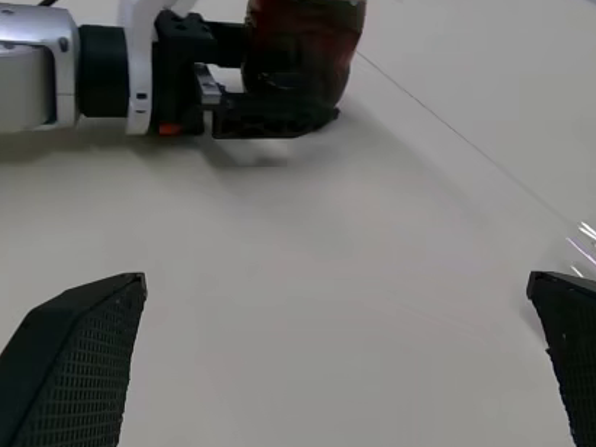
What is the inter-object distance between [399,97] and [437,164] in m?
0.08

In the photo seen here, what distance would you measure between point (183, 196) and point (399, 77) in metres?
0.24

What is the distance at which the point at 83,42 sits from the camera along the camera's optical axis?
286 millimetres

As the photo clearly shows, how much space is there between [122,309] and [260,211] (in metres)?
0.23

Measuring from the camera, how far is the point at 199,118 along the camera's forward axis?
325 millimetres

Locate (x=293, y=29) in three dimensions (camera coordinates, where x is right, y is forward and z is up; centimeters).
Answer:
(-0.3, 31.5, 10.6)

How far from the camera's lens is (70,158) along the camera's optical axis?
31.4 cm

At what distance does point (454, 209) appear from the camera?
349 mm

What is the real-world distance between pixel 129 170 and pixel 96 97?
0.142 ft

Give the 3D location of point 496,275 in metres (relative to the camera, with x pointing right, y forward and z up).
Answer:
(0.106, 0.310, -0.027)

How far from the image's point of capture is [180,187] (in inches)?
12.44

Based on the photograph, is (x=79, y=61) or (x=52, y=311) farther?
(x=79, y=61)

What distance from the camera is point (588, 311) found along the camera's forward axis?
3.39 inches

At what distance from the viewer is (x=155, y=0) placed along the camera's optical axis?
0.28 metres

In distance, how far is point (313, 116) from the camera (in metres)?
0.34

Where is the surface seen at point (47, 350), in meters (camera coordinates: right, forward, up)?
(-0.030, 0.067, -0.015)

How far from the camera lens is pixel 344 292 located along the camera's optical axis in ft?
0.92

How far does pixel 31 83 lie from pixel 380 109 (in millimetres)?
243

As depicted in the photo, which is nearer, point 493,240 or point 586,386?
point 586,386

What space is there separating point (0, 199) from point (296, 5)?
18.3 centimetres
